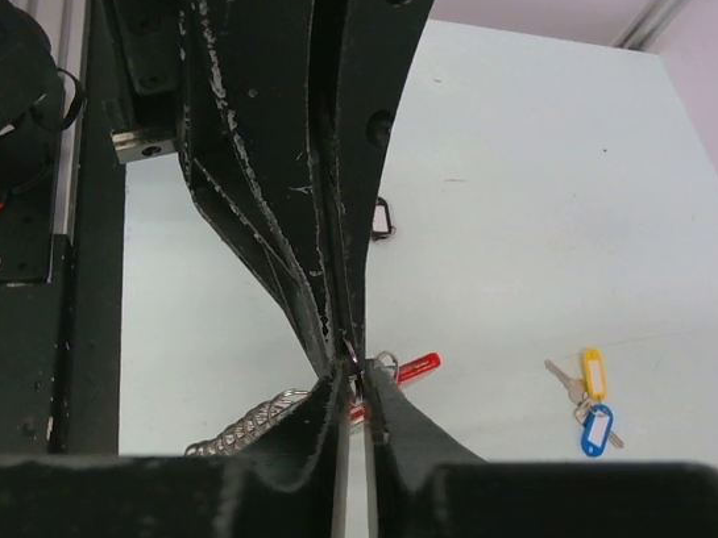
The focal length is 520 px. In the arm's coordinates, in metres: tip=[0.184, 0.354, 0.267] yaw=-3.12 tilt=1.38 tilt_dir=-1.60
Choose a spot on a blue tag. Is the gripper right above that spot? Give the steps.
Blue tag: at (598, 422)
Spot straight below the gripper: (265, 492)
Gap right in the image ~ 0.285 m
Gap up in the image ~ 0.067 m
Image right, in the arm's axes = (cos(yaw), sin(yaw)) = (cos(-3.12), sin(-3.12)) = (-1.000, -0.022)
Image up, in the arm's axes = (-sin(yaw), cos(yaw)) = (0.022, -1.000)
Move = gap right * image right + gap up * image up = 0.285 * (-1.000, -0.022) + 0.067 * (0.022, -1.000) = (-0.284, -0.073) m
Target = tip + move = (0.184, 0.354) + (-0.284, -0.073) = (-0.100, 0.281) m
Length of the move = sqrt((-0.284)**2 + (-0.073)**2) = 0.293 m
Lined up (within 0.02 m)? 0.293 >= 0.02, so no
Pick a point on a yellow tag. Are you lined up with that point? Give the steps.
Yellow tag: at (593, 361)
Spot straight below the gripper: (265, 492)
Gap right in the image ~ 0.288 m
Gap up in the image ~ 0.124 m
Image right, in the arm's axes = (cos(yaw), sin(yaw)) = (cos(-3.12), sin(-3.12)) = (-1.000, -0.022)
Image up, in the arm's axes = (-sin(yaw), cos(yaw)) = (0.022, -1.000)
Move = gap right * image right + gap up * image up = 0.288 * (-1.000, -0.022) + 0.124 * (0.022, -1.000) = (-0.285, -0.130) m
Target = tip + move = (0.184, 0.354) + (-0.285, -0.130) = (-0.101, 0.224) m
Length of the move = sqrt((-0.285)**2 + (-0.130)**2) = 0.313 m
Lined up (within 0.02 m)? 0.313 >= 0.02, so no
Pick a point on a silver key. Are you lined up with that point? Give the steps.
Silver key: at (575, 387)
Spot straight below the gripper: (265, 492)
Gap right in the image ~ 0.271 m
Gap up in the image ~ 0.101 m
Image right, in the arm's axes = (cos(yaw), sin(yaw)) = (cos(-3.12), sin(-3.12)) = (-1.000, -0.022)
Image up, in the arm's axes = (-sin(yaw), cos(yaw)) = (0.022, -1.000)
Move = gap right * image right + gap up * image up = 0.271 * (-1.000, -0.022) + 0.101 * (0.022, -1.000) = (-0.269, -0.107) m
Target = tip + move = (0.184, 0.354) + (-0.269, -0.107) = (-0.085, 0.247) m
Length of the move = sqrt((-0.269)**2 + (-0.107)**2) = 0.289 m
Lined up (within 0.02 m)? 0.289 >= 0.02, so no
